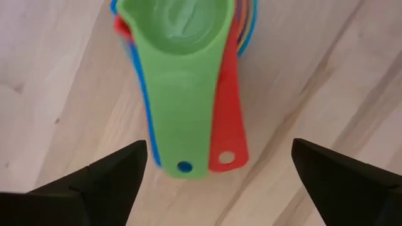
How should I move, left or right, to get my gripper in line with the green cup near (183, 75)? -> Left.
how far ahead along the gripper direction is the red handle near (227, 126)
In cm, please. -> About 1.3 centimeters.
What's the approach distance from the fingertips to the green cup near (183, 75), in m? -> About 0.014 meters.
